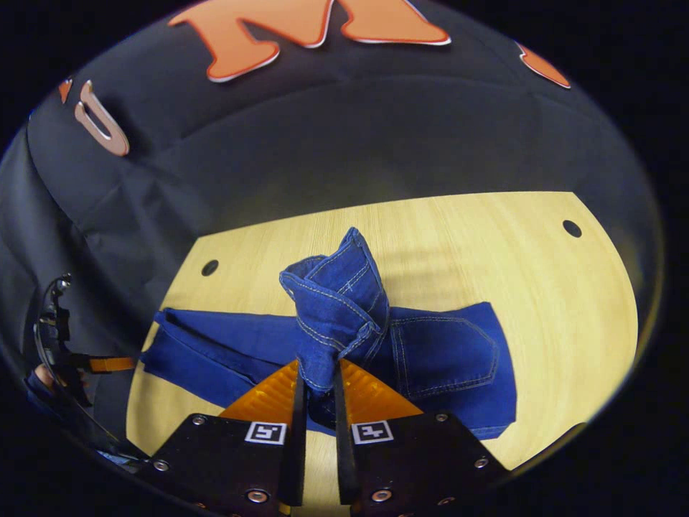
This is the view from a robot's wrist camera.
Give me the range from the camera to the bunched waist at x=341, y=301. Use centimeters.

It's roughly 14.4 centimeters from the lens.

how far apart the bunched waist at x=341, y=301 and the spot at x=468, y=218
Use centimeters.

Estimated: 42.3 centimeters.

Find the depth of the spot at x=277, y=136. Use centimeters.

33.5 centimeters from the camera.

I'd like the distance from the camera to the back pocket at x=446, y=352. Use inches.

Its depth is about 9.8 inches.

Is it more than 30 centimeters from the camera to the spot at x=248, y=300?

Yes

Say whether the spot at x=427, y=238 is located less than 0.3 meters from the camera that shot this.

No

